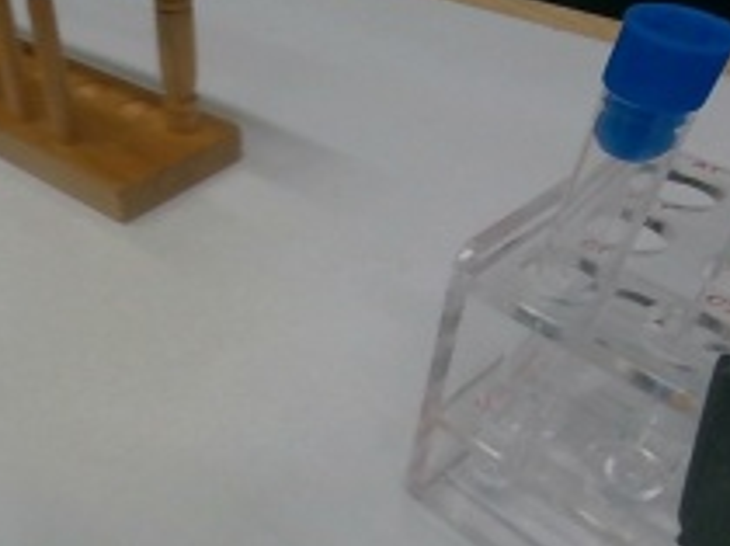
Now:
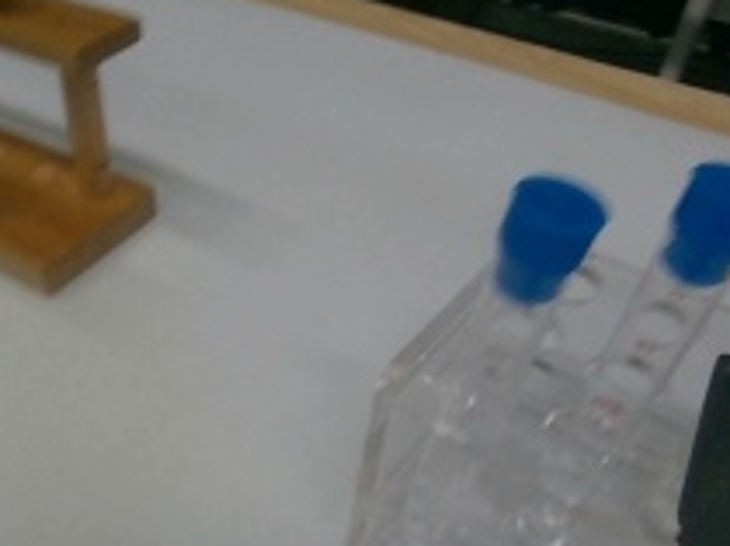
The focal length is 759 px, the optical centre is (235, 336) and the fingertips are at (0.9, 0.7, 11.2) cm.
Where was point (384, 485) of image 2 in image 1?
[450, 406]
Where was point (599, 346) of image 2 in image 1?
[715, 250]
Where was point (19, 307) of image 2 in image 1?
[93, 232]
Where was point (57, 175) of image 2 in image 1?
[146, 112]
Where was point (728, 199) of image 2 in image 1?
out of view
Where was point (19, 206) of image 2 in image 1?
[104, 136]
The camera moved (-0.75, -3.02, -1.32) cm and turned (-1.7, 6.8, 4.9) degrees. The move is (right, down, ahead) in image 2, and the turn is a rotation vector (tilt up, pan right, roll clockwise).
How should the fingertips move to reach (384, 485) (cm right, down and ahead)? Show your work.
In image 1: (450, 406)
Lens distortion: small
Without the rotation = (450, 406) rotated by (1.7, -6.8, -4.9) degrees = (359, 368)
Parallax in y = 368 − 485 = -117 px
Pixels from centre = 368 − 336 = 32 px
Depth = (focal length × move down − pixels from centre × move ahead) / parallax = (759 × (-3.02) − 32 × (-1.32)) / (-117) = (-2292.18 − (-42.24)) / (-117) = -2249.94 / (-117) = 19.2 cm
Right of the camera = (x − centre x) × depth / focal length = (384 − 235) × 19.2 / 759 = 3.8 cm
Down from the camera = (y − centre y) × depth / focal length = (485 − 336) × 19.2 / 759 = 3.8 cm
From the fingertips = (right, down, depth) − fingertips = (3.8, 3.8, 19.2) − (0.9, 0.7, 11.2) = (2.9, 3.1, 8.0) cm
Between the fingers? no
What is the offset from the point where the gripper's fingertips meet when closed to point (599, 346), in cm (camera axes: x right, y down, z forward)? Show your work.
In image 1: (715, 250)
Lens distortion: small
Without the rotation = (715, 250) rotated by (1.7, -6.8, -4.9) degrees = (590, 199)
Parallax in y = 199 − 346 = -147 px
Pixels from centre = 199 − 336 = -137 px
Depth = (focal length × move down − pixels from centre × move ahead) / parallax = (759 × (-3.02) − (-137) × (-1.32)) / (-147) = (-2292.18 − 180.84) / (-147) = -2473.02 / (-147) = 16.8 cm
Right of the camera = (x − centre x) × depth / focal length = (599 − 235) × 16.8 / 759 = 8.1 cm
Down from the camera = (y − centre y) × depth / focal length = (346 − 336) × 16.8 / 759 = 0.2 cm
From the fingertips = (right, down, depth) − fingertips = (8.1, 0.2, 16.8) − (0.9, 0.7, 11.2) = (7.2, -0.5, 5.6) cm
Between the fingers? no
